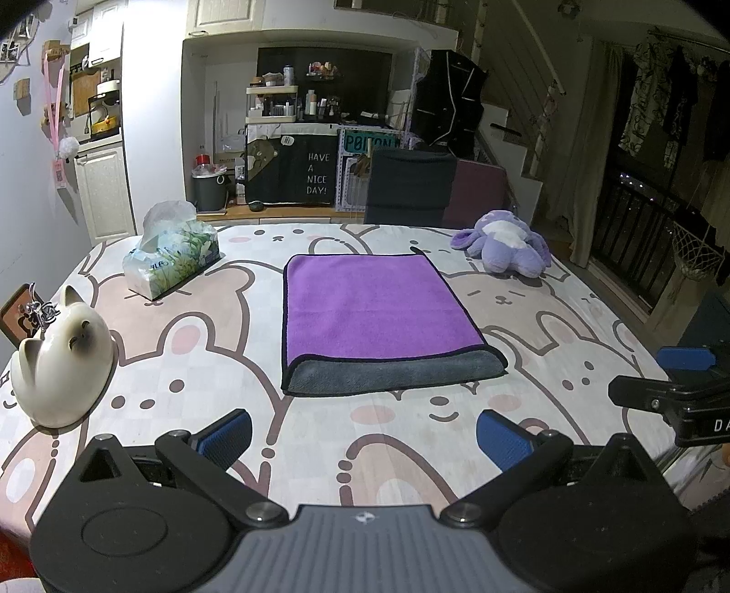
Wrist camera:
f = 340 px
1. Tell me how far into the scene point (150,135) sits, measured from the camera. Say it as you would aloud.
One hundred fifty-nine centimetres
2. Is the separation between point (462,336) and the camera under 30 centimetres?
No
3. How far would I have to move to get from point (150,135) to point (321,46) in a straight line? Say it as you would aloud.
One hundred thirty-two centimetres
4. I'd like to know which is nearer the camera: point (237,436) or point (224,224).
Point (237,436)
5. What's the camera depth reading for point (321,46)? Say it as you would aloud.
One hundred seventy-six centimetres
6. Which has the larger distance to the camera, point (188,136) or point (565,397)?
Point (188,136)
